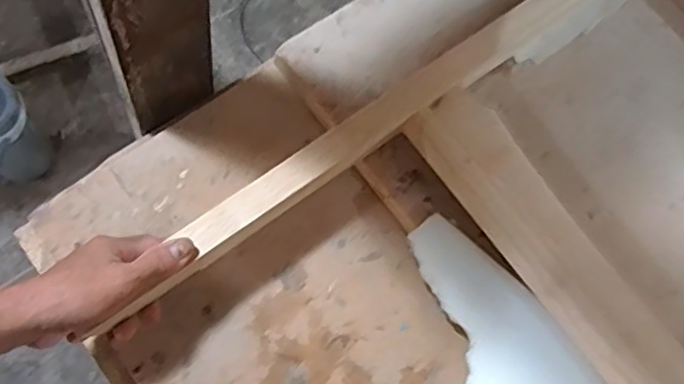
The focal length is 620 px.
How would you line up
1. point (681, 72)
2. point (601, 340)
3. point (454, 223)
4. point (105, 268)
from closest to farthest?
point (105, 268)
point (601, 340)
point (454, 223)
point (681, 72)

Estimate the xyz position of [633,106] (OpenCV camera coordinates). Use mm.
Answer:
(304, -88, 717)

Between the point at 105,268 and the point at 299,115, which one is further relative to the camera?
the point at 299,115

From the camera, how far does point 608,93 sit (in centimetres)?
72.0

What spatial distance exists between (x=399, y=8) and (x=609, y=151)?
0.269 metres

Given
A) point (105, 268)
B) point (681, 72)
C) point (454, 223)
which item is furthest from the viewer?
point (681, 72)

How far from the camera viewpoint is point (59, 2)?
64.84 inches

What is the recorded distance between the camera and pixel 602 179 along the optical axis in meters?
0.685

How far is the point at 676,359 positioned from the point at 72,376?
1.229m

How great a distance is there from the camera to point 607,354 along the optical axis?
1.856 ft

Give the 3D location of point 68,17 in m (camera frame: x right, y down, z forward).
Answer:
(-0.743, -0.467, 1.651)

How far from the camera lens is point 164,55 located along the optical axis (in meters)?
0.601

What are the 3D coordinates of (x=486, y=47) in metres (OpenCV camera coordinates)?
(0.135, -0.136, 0.635)

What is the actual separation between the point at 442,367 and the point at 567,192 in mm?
225

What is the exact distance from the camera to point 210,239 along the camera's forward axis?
0.525 meters

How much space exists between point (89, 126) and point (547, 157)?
4.057 ft

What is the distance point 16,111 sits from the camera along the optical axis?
1.258 metres

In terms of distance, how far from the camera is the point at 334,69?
68.0 centimetres

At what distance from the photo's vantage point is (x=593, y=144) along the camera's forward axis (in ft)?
2.284

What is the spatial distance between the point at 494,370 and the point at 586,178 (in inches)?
9.04

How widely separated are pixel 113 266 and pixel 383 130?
272mm

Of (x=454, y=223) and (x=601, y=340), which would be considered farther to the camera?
(x=454, y=223)

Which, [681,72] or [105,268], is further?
[681,72]
